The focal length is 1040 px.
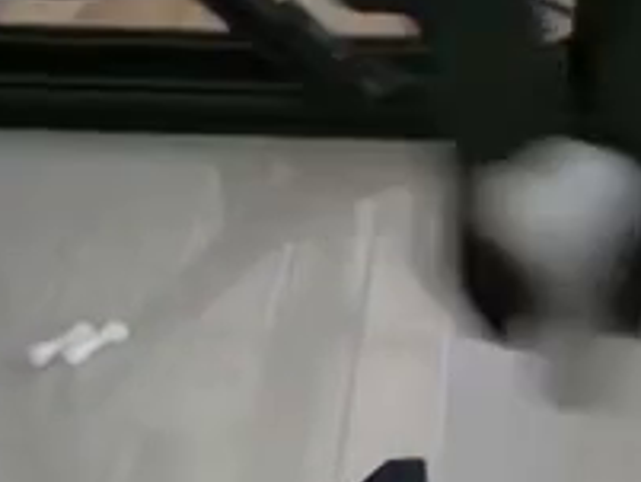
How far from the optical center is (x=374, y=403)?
14.94 inches

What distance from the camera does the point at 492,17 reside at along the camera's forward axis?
0.080 meters

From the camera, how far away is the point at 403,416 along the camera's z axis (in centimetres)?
37.3

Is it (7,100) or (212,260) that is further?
(7,100)

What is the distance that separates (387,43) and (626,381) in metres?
0.247

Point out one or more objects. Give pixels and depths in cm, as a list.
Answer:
- trinket [556, 209]: 7.1 cm

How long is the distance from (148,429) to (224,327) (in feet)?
0.185

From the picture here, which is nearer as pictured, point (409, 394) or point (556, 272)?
point (556, 272)

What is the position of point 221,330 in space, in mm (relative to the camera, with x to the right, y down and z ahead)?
(-37, 35, 417)

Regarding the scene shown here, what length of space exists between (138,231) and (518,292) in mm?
407

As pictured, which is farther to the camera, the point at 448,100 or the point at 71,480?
the point at 71,480

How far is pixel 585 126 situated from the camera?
73mm

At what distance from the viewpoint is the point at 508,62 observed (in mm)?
78

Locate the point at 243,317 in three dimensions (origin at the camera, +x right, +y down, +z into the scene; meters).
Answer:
(-0.028, 0.031, 0.422)

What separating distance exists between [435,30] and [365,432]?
0.299m

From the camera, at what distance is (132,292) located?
43.9cm

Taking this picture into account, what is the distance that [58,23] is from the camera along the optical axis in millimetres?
622

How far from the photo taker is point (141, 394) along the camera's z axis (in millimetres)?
391
